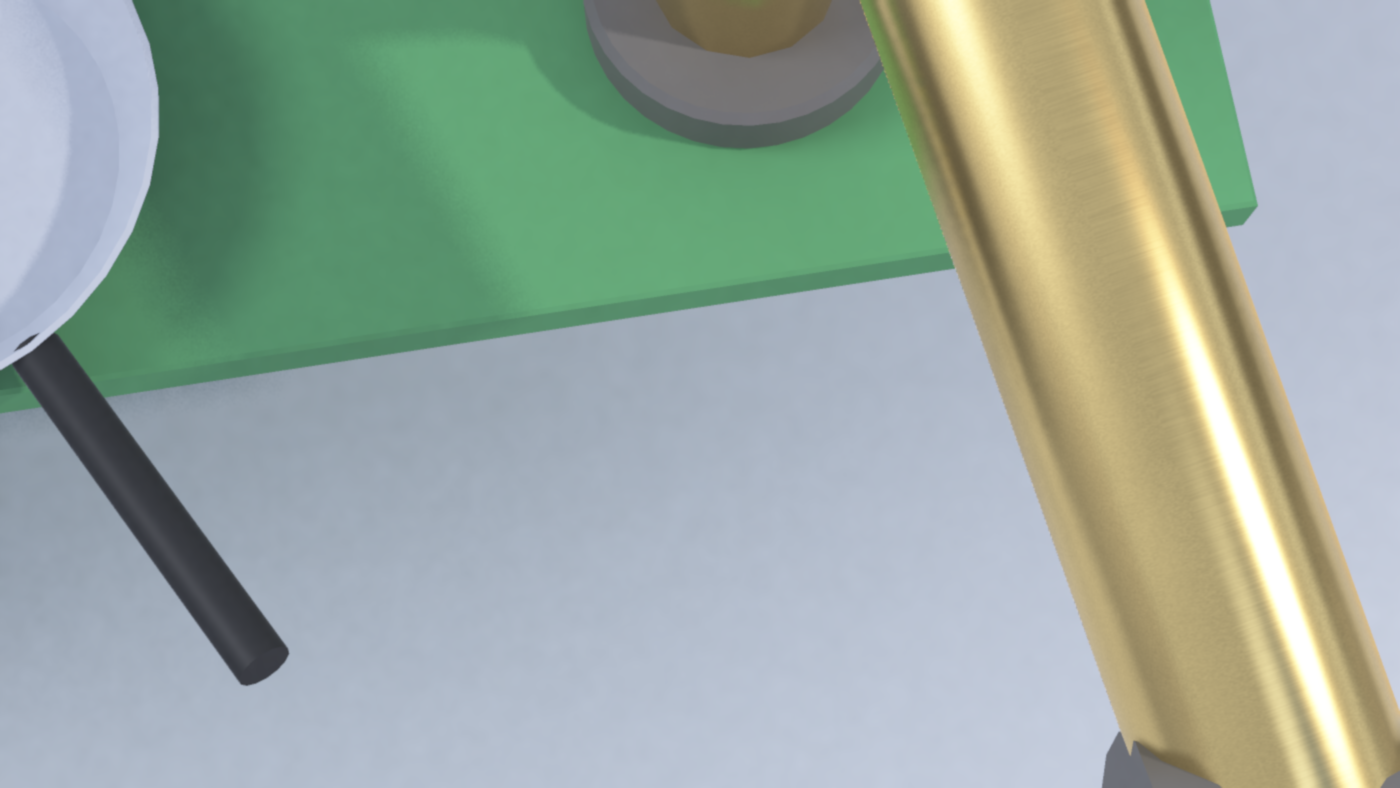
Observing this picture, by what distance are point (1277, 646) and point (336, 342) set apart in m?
0.44

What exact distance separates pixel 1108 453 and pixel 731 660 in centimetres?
104.7

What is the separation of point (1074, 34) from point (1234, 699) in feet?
0.65

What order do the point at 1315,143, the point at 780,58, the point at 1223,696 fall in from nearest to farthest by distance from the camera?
the point at 1223,696 < the point at 780,58 < the point at 1315,143

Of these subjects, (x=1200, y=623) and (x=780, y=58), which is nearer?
(x=1200, y=623)

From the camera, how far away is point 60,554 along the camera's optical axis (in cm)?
165.9

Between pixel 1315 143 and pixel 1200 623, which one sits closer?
pixel 1200 623

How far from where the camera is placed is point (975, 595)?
165.3 cm

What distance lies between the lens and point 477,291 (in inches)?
35.48

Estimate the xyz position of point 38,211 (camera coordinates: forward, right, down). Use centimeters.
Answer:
(90.5, -28.3, -7.8)

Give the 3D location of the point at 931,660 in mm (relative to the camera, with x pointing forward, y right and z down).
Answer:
(1641, 180, 207)

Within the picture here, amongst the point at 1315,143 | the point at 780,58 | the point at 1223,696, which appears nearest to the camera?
the point at 1223,696

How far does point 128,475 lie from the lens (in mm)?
822

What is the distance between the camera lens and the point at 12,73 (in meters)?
0.92

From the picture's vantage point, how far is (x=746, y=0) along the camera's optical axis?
83.6 cm

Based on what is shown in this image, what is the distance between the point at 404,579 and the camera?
165.5 cm

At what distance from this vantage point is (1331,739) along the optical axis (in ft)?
2.00

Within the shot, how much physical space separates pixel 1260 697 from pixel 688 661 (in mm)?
1053

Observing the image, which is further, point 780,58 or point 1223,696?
point 780,58

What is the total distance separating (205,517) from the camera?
166.7 cm

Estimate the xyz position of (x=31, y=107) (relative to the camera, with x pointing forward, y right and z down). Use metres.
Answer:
(0.916, -0.290, -0.124)

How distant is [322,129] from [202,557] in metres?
0.21

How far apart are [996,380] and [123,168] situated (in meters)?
0.43
